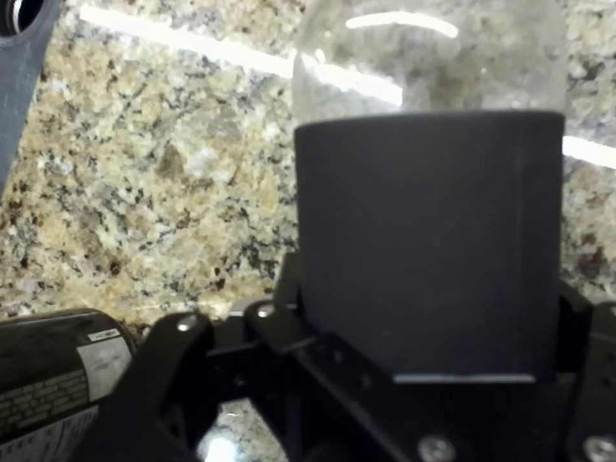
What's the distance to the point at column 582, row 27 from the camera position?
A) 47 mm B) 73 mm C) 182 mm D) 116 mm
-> C) 182 mm
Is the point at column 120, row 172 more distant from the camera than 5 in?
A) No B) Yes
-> B) Yes
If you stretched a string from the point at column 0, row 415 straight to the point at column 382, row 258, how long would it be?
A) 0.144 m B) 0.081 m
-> A) 0.144 m
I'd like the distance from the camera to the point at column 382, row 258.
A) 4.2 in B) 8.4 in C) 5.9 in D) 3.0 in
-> A) 4.2 in
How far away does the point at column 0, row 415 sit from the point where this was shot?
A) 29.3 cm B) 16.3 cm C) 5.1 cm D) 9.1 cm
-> B) 16.3 cm
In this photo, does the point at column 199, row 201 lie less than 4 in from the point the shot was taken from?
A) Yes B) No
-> B) No
